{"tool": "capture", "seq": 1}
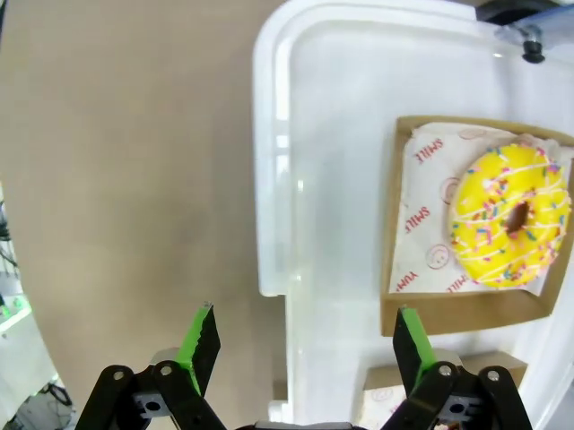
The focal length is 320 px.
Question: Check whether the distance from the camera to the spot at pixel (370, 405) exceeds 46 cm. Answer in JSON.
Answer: {"estimate": false}

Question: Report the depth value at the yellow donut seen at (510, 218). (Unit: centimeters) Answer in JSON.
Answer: {"estimate_cm": 17.7}

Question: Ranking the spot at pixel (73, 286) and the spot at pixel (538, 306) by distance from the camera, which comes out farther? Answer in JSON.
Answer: {"estimate": "spot at pixel (73, 286)"}

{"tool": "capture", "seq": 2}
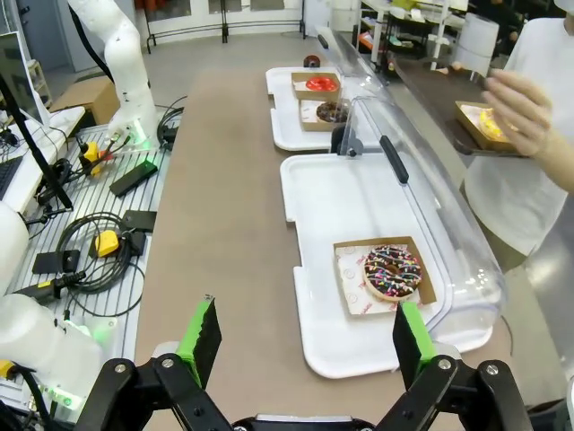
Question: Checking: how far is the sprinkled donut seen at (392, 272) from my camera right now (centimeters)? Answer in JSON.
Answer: {"estimate_cm": 49.3}

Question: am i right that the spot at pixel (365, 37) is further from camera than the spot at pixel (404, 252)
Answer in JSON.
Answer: {"estimate": true}

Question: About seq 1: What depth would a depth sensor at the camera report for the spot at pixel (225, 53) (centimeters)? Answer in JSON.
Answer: {"estimate_cm": 18.5}

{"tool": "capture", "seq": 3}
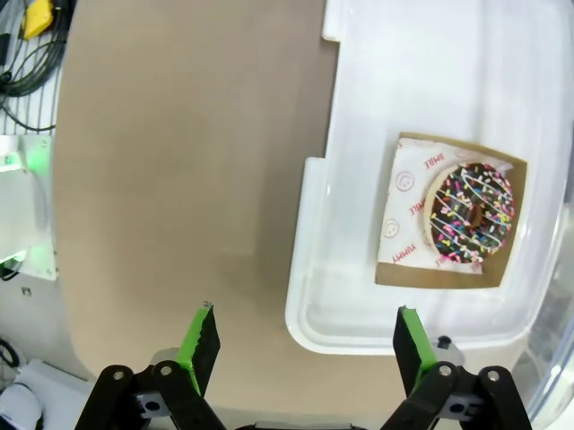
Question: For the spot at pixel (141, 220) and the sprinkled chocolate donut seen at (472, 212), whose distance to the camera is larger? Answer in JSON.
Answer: {"estimate": "spot at pixel (141, 220)"}

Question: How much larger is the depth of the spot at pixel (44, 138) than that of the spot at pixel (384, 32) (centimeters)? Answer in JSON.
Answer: {"estimate_cm": 14.3}

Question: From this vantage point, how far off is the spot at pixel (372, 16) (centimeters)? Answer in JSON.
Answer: {"estimate_cm": 24.7}

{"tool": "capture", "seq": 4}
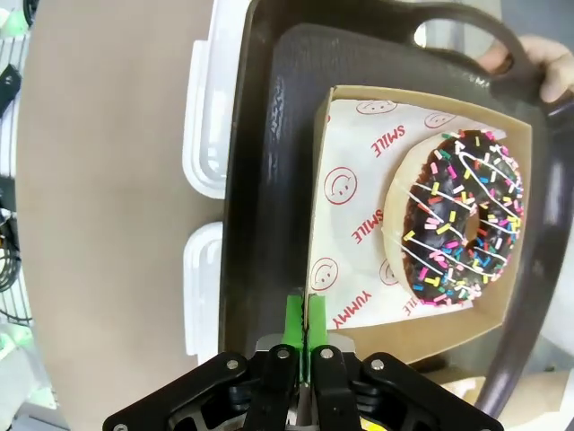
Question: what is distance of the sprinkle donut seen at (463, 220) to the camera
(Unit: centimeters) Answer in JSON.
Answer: {"estimate_cm": 14.1}

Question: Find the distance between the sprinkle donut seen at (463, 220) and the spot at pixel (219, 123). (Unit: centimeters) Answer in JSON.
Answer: {"estimate_cm": 29.9}

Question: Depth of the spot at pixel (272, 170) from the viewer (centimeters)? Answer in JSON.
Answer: {"estimate_cm": 17.5}

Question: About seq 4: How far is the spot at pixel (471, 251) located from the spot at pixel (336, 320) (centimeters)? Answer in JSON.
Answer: {"estimate_cm": 8.1}

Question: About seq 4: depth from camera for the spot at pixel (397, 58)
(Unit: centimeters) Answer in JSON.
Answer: {"estimate_cm": 16.8}

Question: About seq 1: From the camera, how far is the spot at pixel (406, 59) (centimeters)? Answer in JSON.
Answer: {"estimate_cm": 17.1}

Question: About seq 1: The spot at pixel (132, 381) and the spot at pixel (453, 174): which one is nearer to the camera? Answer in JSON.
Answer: {"estimate": "spot at pixel (132, 381)"}

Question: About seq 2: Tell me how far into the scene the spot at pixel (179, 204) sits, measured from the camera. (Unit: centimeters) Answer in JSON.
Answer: {"estimate_cm": 63.7}

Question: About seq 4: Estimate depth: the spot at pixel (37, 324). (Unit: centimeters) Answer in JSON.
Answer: {"estimate_cm": 37.6}

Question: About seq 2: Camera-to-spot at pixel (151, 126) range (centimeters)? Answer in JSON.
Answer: {"estimate_cm": 97.9}

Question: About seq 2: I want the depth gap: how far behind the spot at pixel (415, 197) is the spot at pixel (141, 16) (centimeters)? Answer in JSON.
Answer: {"estimate_cm": 284.9}

